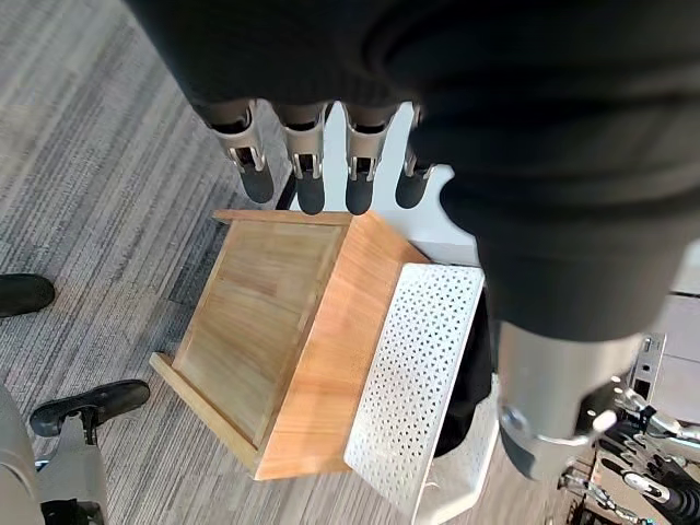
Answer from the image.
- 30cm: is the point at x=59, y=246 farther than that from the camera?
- yes
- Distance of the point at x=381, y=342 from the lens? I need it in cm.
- 52.8cm
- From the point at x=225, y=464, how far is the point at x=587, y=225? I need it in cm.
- 100.8cm
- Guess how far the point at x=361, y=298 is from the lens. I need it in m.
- 0.503m
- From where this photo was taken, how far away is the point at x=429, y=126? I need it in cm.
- 6.0cm
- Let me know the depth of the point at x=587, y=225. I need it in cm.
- 5.2cm
